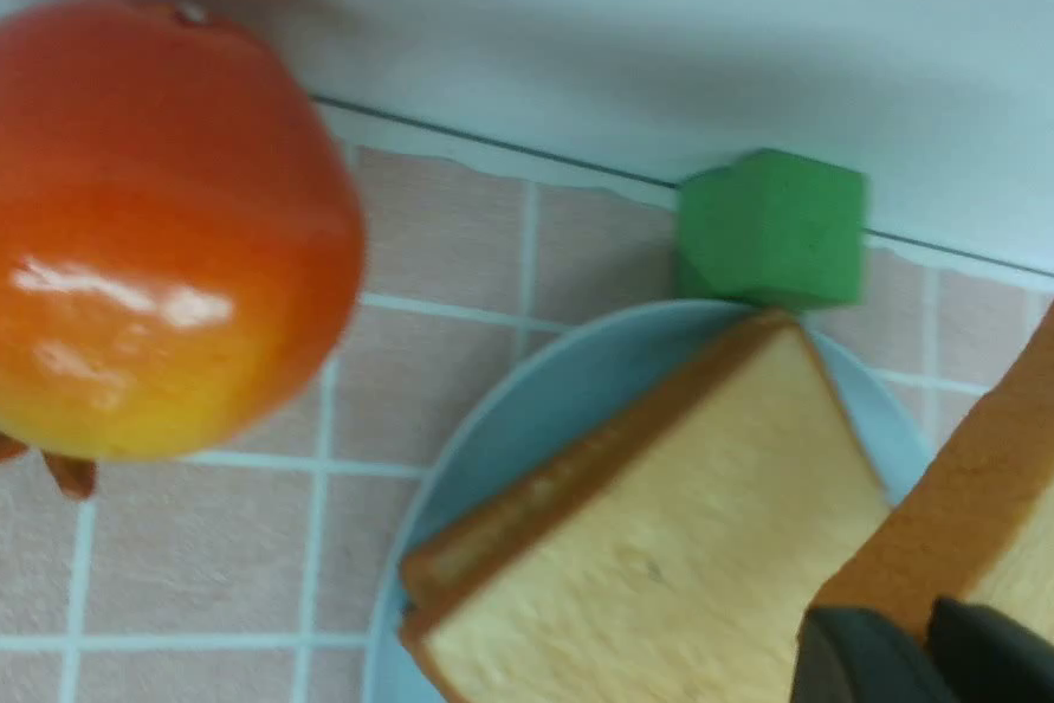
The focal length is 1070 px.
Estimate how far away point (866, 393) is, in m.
0.31
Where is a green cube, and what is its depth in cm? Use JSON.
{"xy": [774, 226], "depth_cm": 26.3}
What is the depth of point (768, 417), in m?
0.24
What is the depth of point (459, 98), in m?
0.24
